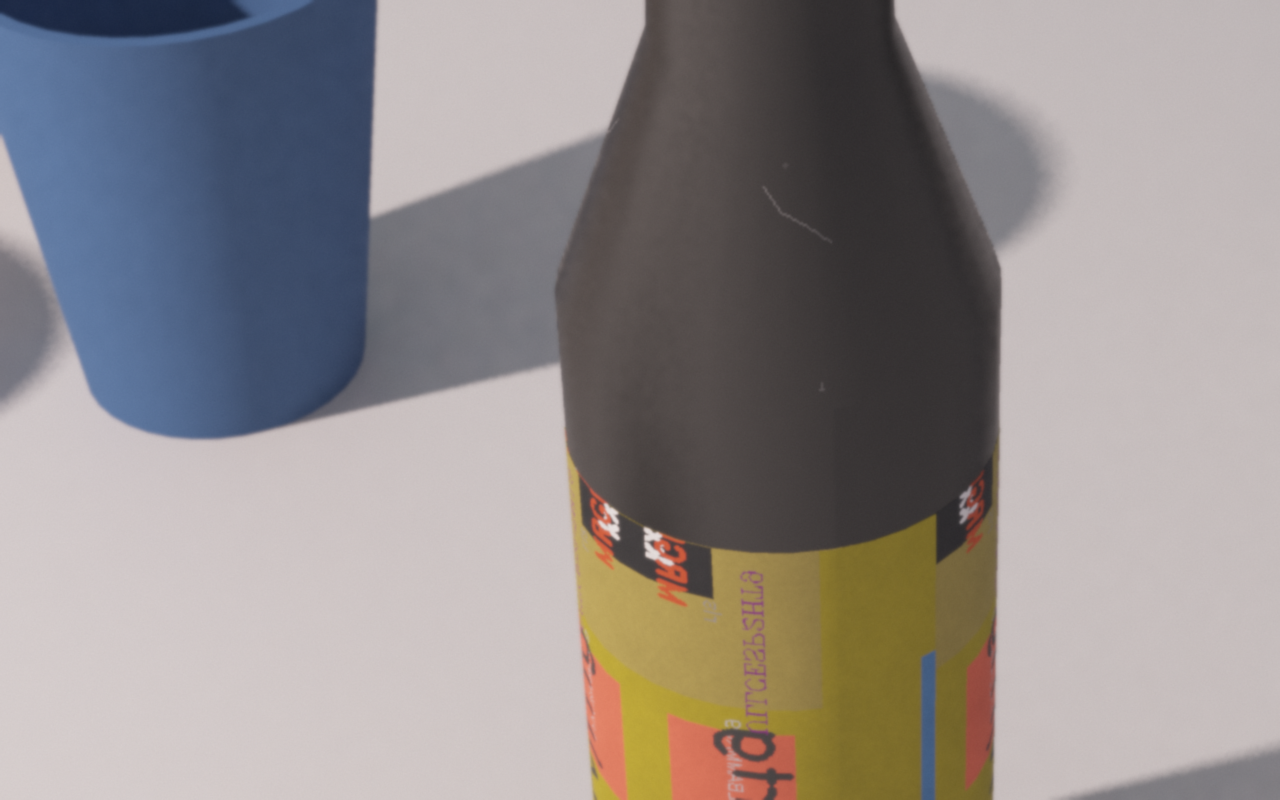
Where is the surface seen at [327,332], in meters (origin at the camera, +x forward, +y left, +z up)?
(0.657, 0.061, 0.013)

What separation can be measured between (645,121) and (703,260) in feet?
0.063

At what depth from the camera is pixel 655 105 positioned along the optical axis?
423 millimetres

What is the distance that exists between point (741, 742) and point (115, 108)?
0.206 m

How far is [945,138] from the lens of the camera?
43.7cm

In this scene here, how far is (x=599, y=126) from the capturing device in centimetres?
74.9

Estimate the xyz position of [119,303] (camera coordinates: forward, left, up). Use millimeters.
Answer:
(640, 99, 18)

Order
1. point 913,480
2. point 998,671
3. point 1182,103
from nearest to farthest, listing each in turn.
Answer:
1. point 913,480
2. point 998,671
3. point 1182,103

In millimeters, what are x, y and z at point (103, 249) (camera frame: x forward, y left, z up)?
(631, 101, 28)

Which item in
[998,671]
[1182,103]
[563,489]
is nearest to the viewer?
[998,671]

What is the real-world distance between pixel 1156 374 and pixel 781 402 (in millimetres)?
252

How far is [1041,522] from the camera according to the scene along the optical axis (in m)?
0.627

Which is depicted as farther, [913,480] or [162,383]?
[162,383]

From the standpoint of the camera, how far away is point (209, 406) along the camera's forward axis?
2.148 feet

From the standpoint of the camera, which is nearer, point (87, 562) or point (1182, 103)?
point (87, 562)

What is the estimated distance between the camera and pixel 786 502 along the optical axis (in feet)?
1.428

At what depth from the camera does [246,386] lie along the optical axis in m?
0.653

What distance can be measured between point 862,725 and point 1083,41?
34.1cm

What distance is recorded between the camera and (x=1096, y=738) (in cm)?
57.8

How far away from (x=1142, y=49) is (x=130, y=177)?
0.258 m

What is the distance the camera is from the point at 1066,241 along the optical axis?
2.306 feet

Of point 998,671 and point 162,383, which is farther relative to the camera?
point 162,383

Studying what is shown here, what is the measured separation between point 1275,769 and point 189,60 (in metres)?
0.226
